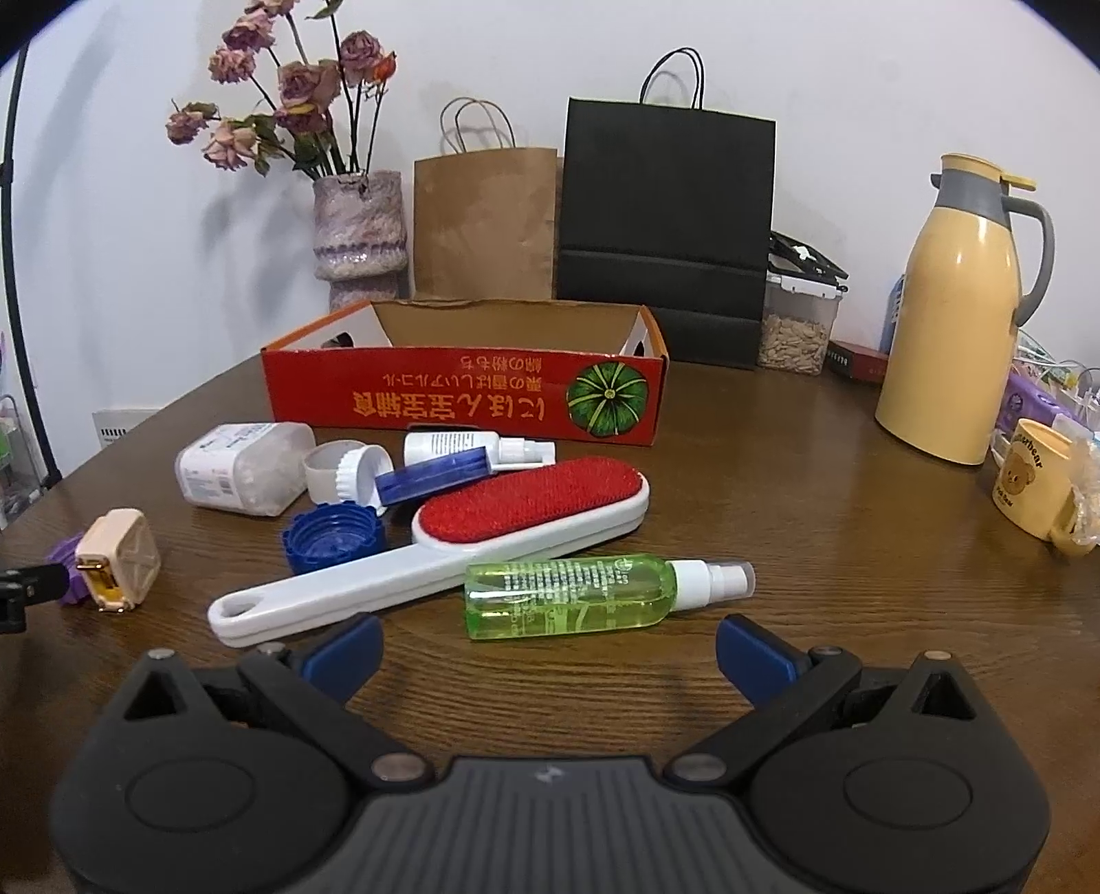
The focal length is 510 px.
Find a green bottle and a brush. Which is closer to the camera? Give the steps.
Green bottle: pixel (593, 594), depth ≈ 20.2 cm
Brush: pixel (567, 507), depth ≈ 25.2 cm
Compare the depths: 20.2 < 25.2
Closer: green bottle
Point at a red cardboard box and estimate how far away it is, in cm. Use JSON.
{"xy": [575, 371], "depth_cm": 35.2}
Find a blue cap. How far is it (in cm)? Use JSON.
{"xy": [326, 535], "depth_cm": 24.7}
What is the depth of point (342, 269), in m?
0.576
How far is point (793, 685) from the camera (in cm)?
7.5
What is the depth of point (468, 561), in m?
0.225
